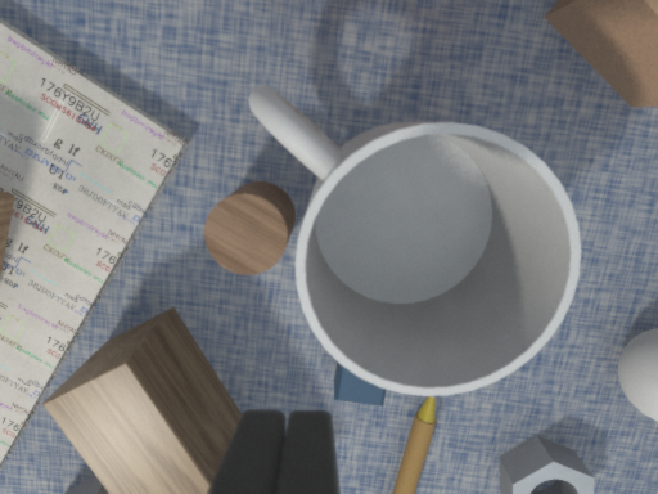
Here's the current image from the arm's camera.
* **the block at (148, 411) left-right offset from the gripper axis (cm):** 6.1 to the left
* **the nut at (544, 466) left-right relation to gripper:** right
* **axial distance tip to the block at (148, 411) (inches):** 2.9
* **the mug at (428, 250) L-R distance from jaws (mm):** 52 to the right
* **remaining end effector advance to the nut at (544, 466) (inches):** 4.3
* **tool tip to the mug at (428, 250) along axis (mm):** 125
